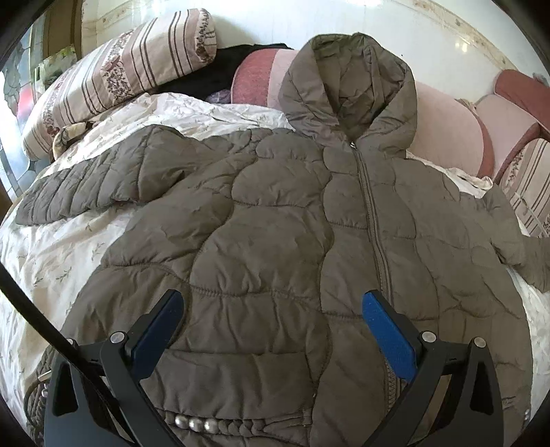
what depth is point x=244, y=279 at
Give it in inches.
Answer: 5.9 inches
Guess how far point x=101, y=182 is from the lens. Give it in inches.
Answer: 8.3 inches
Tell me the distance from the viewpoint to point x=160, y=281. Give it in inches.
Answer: 5.5 inches
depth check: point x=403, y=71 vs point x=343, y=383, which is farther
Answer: point x=403, y=71
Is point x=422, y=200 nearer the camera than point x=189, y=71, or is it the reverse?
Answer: point x=422, y=200
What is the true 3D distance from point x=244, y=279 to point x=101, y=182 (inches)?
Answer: 9.6 inches
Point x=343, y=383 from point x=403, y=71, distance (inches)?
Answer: 20.1 inches
